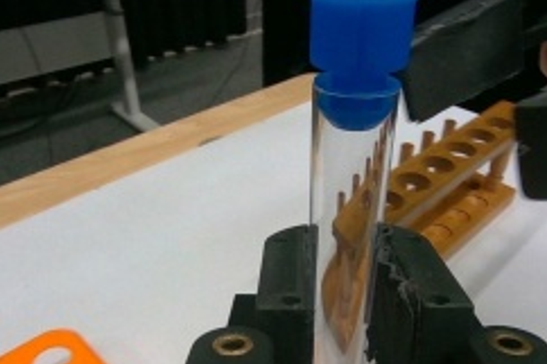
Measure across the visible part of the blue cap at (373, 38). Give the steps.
True span ≈ 1.3 cm
Edge pixels: (310, 38), (410, 38)
Span in the image = 410 - 310 = 100 px
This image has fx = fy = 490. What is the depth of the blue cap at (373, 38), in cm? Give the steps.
Depth = focal length × true span / span in the image = 490 × 1.3 / 100 = 6.4 cm
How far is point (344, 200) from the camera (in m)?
0.08
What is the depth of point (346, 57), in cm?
6.5
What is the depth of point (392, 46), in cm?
6.5
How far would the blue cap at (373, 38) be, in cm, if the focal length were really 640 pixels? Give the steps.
Depth = focal length × true span / span in the image = 640 × 1.3 / 100 = 8.3 cm
